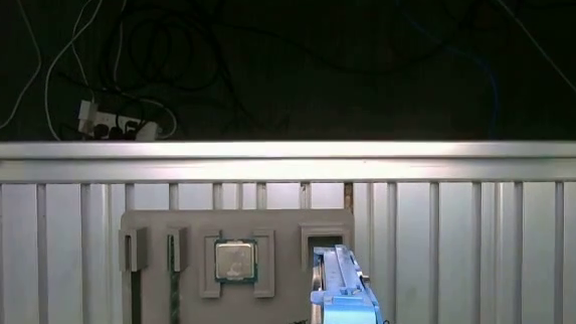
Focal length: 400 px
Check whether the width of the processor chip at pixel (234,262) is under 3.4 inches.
Yep
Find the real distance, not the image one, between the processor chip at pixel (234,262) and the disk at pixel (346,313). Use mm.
228 millimetres
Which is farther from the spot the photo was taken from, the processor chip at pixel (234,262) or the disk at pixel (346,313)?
The processor chip
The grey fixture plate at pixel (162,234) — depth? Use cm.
34.3 centimetres
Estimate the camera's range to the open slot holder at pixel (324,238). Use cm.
33.9 centimetres
